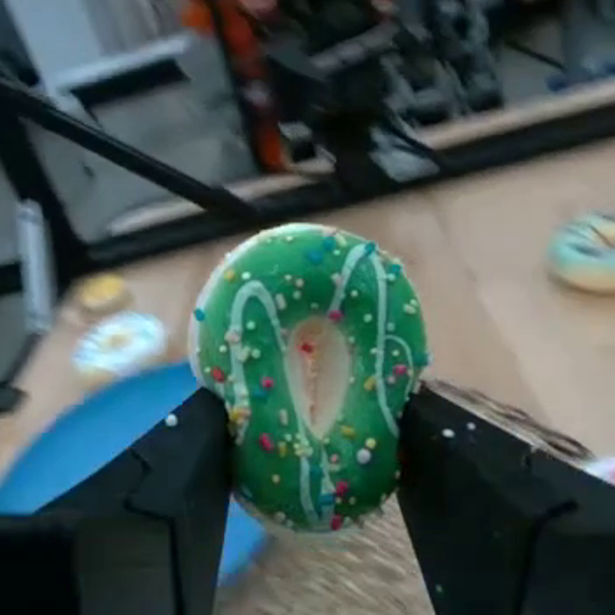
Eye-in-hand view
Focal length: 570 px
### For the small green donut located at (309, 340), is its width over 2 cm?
Yes

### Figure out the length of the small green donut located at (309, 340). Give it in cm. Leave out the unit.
5

